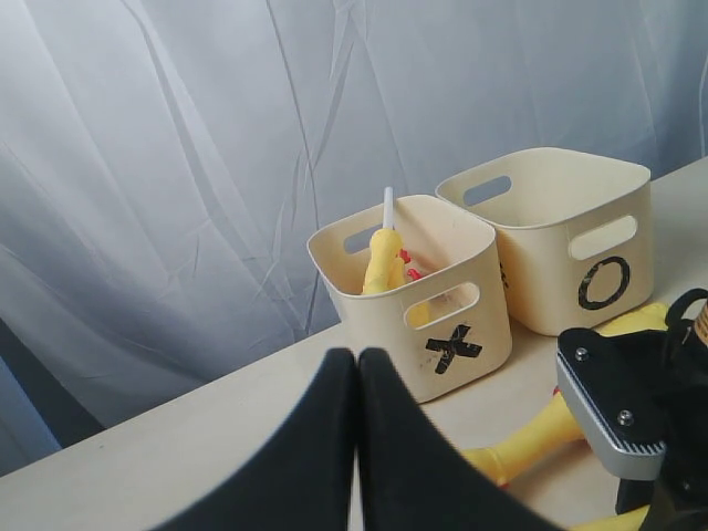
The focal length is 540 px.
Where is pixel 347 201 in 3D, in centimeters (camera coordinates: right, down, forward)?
(-0.8, -6.3, 87.8)

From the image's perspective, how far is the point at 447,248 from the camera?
27.45 inches

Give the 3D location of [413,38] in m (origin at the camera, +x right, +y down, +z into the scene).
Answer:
(0.091, -0.306, 0.827)

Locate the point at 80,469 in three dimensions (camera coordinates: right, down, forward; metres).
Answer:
(-0.321, 0.270, 0.649)

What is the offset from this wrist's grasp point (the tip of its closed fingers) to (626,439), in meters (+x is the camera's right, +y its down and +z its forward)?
(0.122, 0.058, 0.128)

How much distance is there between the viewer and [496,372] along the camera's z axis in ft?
1.911

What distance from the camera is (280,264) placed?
0.885m

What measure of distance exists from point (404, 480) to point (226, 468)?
565mm

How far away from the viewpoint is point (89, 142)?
757 millimetres

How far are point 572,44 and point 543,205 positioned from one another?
0.310m

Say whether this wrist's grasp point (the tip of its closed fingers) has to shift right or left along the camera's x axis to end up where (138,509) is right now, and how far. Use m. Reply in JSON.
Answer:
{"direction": "left", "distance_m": 0.219}

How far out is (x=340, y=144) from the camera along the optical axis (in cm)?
84.4

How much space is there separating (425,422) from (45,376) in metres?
1.025

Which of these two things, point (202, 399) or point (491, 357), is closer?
point (491, 357)

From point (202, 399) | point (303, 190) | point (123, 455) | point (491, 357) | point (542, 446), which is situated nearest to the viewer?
point (542, 446)

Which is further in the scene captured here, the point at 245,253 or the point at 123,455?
the point at 245,253

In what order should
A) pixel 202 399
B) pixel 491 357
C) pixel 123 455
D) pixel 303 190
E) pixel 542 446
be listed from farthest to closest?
pixel 303 190, pixel 202 399, pixel 123 455, pixel 491 357, pixel 542 446

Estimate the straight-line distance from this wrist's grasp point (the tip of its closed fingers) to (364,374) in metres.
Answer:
0.020

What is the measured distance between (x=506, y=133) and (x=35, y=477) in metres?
0.834

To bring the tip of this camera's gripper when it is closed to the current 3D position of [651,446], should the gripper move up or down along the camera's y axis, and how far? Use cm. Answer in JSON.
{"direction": "down", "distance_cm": 6.0}

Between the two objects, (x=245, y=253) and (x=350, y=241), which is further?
(x=245, y=253)

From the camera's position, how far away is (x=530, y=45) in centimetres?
88.5

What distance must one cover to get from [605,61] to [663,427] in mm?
836

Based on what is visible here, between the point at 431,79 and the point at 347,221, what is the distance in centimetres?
28.9

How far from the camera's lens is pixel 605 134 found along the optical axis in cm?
97.9

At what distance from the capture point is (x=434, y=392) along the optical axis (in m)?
0.564

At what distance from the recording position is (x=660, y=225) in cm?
75.9
